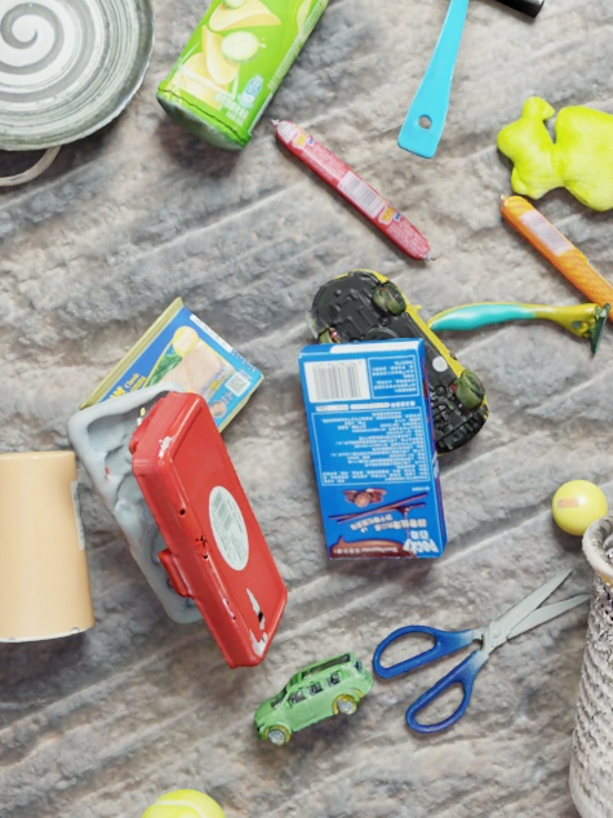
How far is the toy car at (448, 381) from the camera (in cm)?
84.3
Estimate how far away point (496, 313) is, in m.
0.847
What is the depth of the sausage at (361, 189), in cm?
84.9
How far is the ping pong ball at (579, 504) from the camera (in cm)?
86.6
